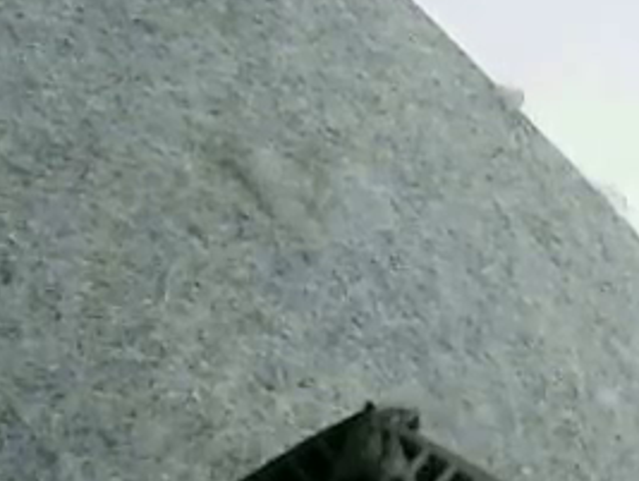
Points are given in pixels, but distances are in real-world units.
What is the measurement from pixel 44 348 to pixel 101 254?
33 millimetres

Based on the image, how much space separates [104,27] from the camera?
315mm

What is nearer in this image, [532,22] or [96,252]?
[96,252]

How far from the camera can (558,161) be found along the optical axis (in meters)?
0.448

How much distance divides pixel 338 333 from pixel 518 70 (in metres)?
0.193

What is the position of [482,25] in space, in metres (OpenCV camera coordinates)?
(0.067, -0.089, 0.446)

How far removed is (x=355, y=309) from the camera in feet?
1.019

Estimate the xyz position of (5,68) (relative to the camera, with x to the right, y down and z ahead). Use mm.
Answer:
(-78, -43, 282)

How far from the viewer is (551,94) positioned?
0.447m

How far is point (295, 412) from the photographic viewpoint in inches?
10.71

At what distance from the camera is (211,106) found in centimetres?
32.4

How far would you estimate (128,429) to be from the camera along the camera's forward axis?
23.9 cm

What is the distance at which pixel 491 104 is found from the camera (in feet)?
1.444

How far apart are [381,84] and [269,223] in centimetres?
10.5

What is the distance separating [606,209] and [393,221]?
0.143 m

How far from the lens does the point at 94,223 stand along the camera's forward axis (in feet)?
0.881

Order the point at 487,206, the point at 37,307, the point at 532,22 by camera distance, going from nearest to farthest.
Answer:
the point at 37,307 → the point at 487,206 → the point at 532,22

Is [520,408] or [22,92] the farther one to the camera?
[520,408]

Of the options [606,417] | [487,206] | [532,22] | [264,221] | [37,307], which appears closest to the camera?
[37,307]

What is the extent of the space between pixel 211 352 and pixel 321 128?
11.1cm

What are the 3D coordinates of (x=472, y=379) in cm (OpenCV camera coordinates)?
(4.7, 4.3, 32.6)

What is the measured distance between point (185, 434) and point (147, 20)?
5.45 inches
